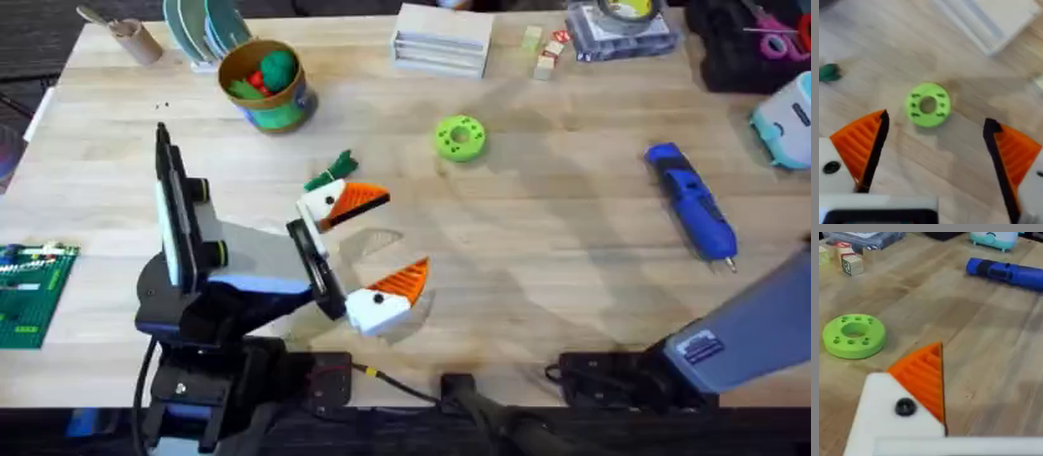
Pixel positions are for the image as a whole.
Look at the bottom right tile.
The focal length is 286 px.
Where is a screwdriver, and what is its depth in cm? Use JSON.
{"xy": [1014, 273], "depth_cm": 61.3}
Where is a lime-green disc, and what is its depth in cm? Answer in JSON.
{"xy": [854, 336], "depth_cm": 43.3}
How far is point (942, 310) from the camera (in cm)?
52.1
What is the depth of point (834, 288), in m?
0.537
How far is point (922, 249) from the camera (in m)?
0.742
